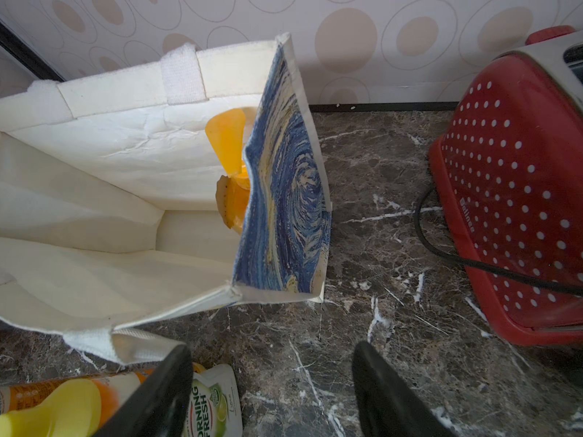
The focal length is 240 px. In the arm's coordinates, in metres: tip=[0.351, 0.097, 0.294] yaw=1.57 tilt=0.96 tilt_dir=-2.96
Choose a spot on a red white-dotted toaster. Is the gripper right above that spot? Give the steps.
Red white-dotted toaster: pixel (528, 189)
Spot straight below the gripper: (324, 353)
Error right in the picture ≈ 0.197 m
Error up in the picture ≈ 0.120 m
Picture right, in the arm's axes = (cos(yaw), sin(yaw)) = (cos(1.57), sin(1.57)) = (0.001, 1.000)
Picture up, in the arm's axes = (-sin(yaw), cos(yaw)) = (-1.000, 0.001)
Move = error right × picture right + error up × picture up = 0.197 × (0.001, 1.000) + 0.120 × (-1.000, 0.001) = (-0.120, 0.197) m
New position = tip + move = (0.351, 0.097) + (-0.120, 0.197) = (0.231, 0.294) m
Length of the move = √((-0.120)² + 0.197²) = 0.231 m
Lined up (within 0.02 m)? 0.231 ≥ 0.02, so no
